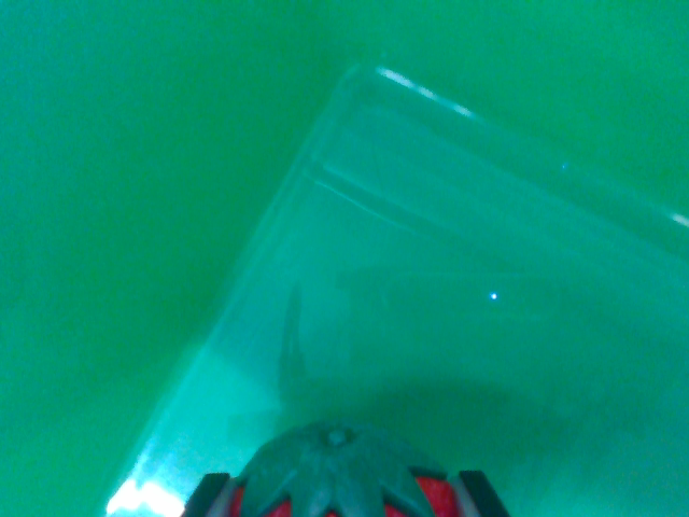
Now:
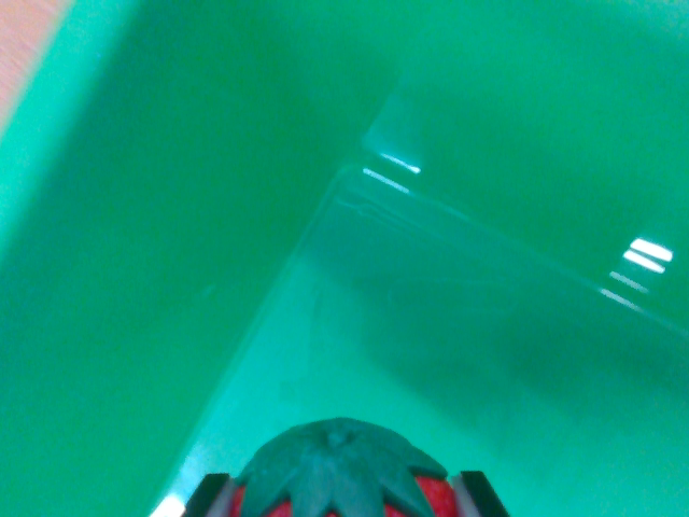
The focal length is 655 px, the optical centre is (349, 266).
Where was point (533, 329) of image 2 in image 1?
[609, 286]
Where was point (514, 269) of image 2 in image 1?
[583, 205]
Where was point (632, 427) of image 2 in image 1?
out of view
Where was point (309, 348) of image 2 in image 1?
[305, 311]
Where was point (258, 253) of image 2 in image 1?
[235, 174]
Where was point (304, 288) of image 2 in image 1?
[298, 231]
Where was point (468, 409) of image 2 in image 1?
[520, 395]
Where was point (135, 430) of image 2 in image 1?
[53, 417]
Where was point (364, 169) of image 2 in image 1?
[378, 69]
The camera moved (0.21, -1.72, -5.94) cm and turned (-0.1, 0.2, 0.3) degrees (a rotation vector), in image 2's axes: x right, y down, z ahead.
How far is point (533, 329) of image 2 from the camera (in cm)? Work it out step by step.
In image 1: (609, 286)
Lens distortion: small
With the camera's turn undone = (609, 286) rotated by (0.1, -0.2, -0.3) degrees = (606, 283)
Parallax in x = 606 − 533 = 73 px
Pixels from centre = 606 − 349 = 257 px
Depth = (focal length × move right − pixels from centre × move ahead) ÷ parallax = (655 × 0.21 − 257 × (-5.94)) ÷ 73 = (137.55 − (-1526.58)) ÷ 73 = 1664.13 ÷ 73 = 22.8 cm
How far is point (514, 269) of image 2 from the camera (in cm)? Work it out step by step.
In image 1: (583, 205)
Lens distortion: small
With the camera's turn undone = (583, 205) rotated by (0.1, -0.2, -0.3) degrees = (580, 203)
Parallax in x = 580 − 514 = 66 px
Pixels from centre = 580 − 349 = 231 px
Depth = (focal length × move right − pixels from centre × move ahead) ÷ parallax = (655 × 0.21 − 231 × (-5.94)) ÷ 66 = (137.55 − (-1372.14)) ÷ 66 = 1509.69 ÷ 66 = 22.9 cm
